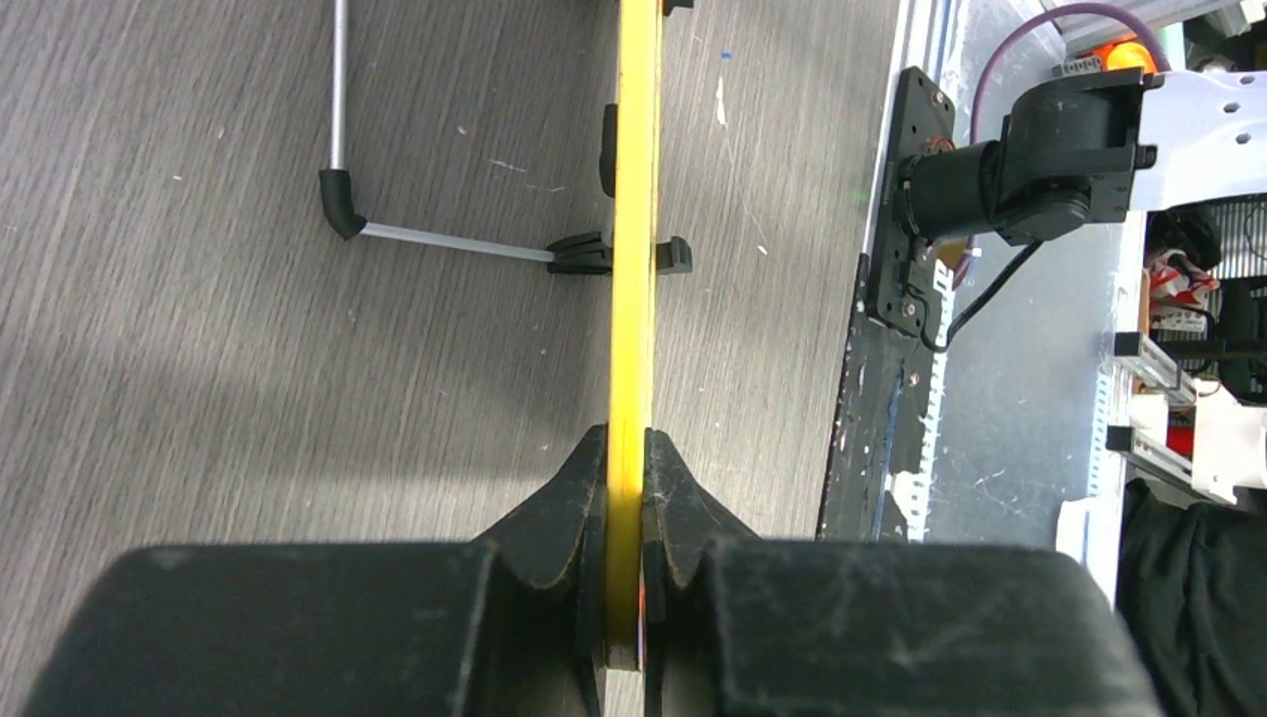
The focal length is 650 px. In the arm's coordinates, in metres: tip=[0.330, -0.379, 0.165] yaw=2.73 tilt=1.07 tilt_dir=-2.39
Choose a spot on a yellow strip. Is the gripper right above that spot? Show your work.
Yellow strip: at (635, 411)
Where the gripper would land: (423, 423)
Offset right in the image ≈ -0.024 m, ignoring height (the point only appears right of the landing spot because of the viewpoint)
Offset up in the image ≈ 0.007 m
Image right, in the arm's axes = (cos(yaw), sin(yaw)) = (cos(2.73), sin(2.73)) = (-0.916, 0.400)
Image up, in the arm's axes = (-sin(yaw), cos(yaw)) = (-0.400, -0.916)
Move = offset right × image right + offset up × image up = -0.024 × (-0.916, 0.400) + 0.007 × (-0.400, -0.916) = (0.019, -0.016) m
Goal = tip + move = (0.330, -0.379) + (0.019, -0.016) = (0.349, -0.395) m
Length of the move = √(0.019² + (-0.016)²) = 0.025 m
Lined up (within 0.02 m)? 0.025 ≥ 0.02, so no
